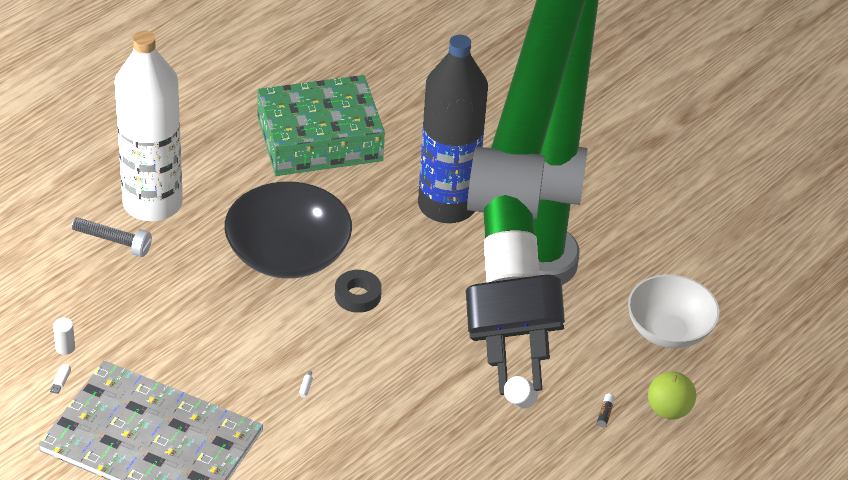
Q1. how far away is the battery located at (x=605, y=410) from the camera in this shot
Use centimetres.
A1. 297

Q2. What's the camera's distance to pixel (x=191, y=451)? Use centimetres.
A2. 289

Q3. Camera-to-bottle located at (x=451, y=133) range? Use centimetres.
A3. 310

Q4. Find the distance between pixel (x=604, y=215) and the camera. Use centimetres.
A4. 326

